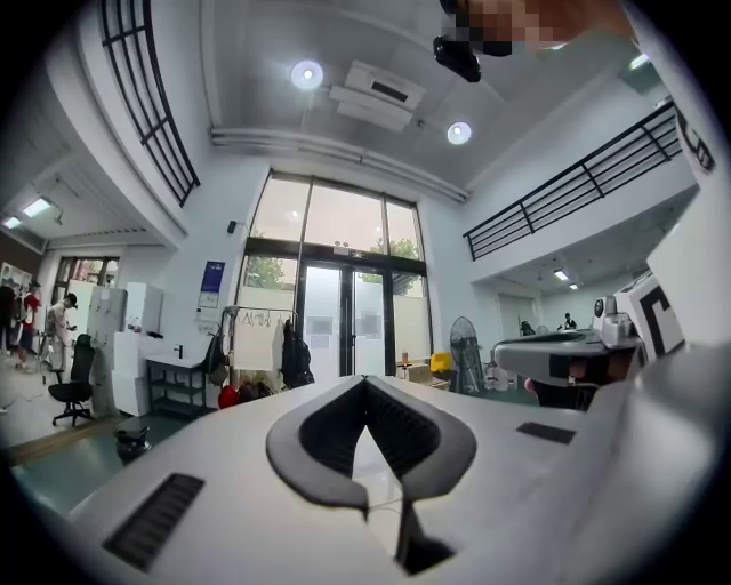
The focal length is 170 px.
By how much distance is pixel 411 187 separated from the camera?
12.030 ft

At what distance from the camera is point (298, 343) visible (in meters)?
2.114

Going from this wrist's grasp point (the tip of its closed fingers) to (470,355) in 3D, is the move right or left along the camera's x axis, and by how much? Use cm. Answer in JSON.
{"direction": "right", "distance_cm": 191.5}

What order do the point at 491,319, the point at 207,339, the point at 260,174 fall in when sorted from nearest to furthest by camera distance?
the point at 207,339
the point at 260,174
the point at 491,319

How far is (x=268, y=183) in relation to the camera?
9.330ft

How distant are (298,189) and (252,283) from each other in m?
2.079

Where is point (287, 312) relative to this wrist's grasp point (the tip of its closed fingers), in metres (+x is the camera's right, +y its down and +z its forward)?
(-1.075, 0.251, 2.181)

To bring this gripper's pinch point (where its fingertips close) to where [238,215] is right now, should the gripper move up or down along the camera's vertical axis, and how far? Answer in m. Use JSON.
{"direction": "up", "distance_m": 1.246}

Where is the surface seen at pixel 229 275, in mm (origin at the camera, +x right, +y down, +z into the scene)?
(-1856, -207, 2026)

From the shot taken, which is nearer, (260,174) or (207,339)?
(207,339)

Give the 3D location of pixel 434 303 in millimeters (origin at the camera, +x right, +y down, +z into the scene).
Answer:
(1417, 249, 3273)

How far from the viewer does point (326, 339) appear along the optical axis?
262.5 centimetres

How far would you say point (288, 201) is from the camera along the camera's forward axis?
2903 millimetres

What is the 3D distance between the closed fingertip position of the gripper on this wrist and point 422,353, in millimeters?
3398

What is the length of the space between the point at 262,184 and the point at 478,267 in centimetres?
482.8

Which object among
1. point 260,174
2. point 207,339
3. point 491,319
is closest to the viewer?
point 207,339

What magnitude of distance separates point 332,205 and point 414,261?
6.651 ft

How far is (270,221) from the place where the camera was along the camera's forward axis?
8.847 feet

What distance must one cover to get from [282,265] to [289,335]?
3.969ft

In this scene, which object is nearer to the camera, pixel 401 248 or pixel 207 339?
pixel 207 339

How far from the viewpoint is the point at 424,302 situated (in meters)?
3.415

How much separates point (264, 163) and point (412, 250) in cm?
354.9

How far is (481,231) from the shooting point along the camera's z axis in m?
3.538

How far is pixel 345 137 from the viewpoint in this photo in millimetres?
3248

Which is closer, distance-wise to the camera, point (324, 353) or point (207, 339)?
point (207, 339)

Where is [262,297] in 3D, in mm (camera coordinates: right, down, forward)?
(-1549, 104, 2418)

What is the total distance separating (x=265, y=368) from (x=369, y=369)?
1.623 meters
